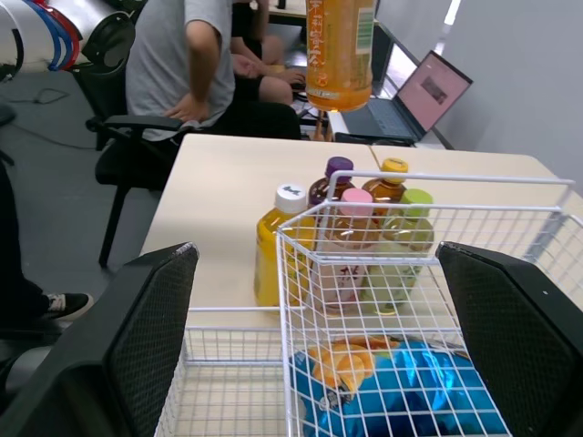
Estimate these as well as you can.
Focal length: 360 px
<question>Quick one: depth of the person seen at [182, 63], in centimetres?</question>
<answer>108.8</answer>
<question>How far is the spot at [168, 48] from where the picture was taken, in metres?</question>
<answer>1.060</answer>
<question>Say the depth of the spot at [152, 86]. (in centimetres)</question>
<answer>111.4</answer>
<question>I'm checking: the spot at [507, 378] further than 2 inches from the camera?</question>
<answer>Yes.</answer>
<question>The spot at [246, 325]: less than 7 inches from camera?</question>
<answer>No.</answer>
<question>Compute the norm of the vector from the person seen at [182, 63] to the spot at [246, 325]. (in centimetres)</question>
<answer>93.7</answer>
